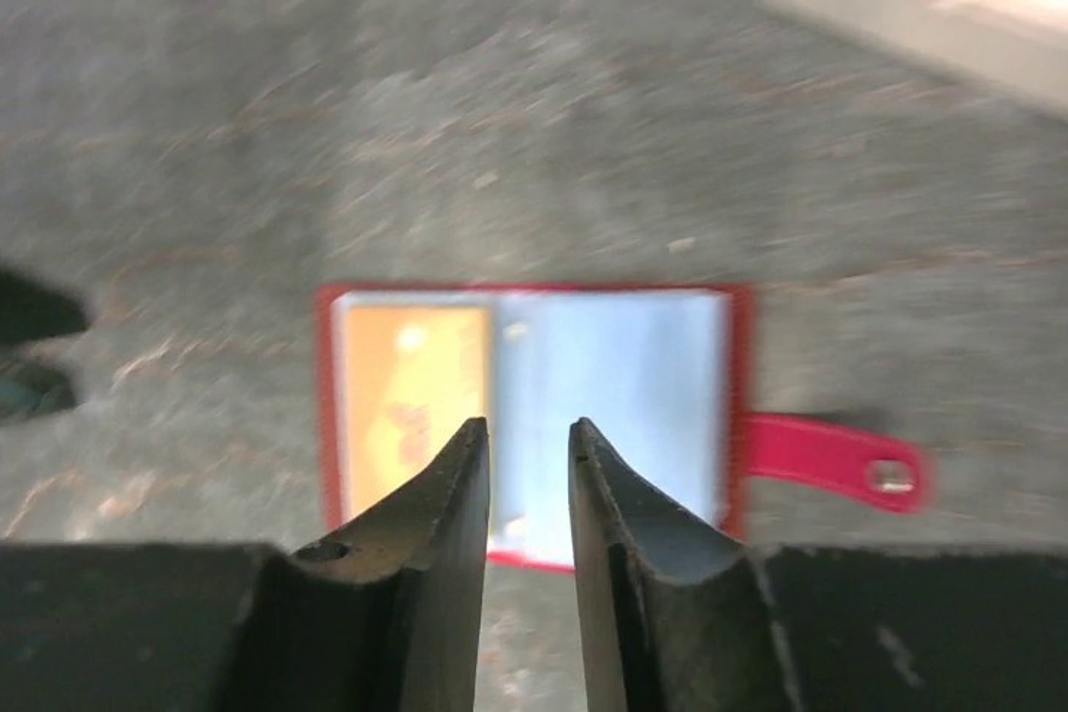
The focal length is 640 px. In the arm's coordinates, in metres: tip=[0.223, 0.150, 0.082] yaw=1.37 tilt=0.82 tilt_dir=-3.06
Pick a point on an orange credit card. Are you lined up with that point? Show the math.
Orange credit card: pixel (414, 347)
Going straight down, the gripper lands at: (588, 386)
Gap right in the image ≈ -0.063 m
Gap up in the image ≈ 0.012 m
Image right, in the arm's axes = (cos(yaw), sin(yaw)) = (cos(1.37), sin(1.37)) = (0.199, 0.980)
Image up, in the arm's axes = (-sin(yaw), cos(yaw)) = (-0.980, 0.199)
Move = gap right × image right + gap up × image up = -0.063 × (0.199, 0.980) + 0.012 × (-0.980, 0.199) = (-0.024, -0.059) m
Target = tip + move = (0.223, 0.150) + (-0.024, -0.059) = (0.199, 0.091) m
Length of the move = √((-0.024)² + (-0.059)²) = 0.064 m
Lined up (within 0.02 m)? 0.064 ≥ 0.02, so no
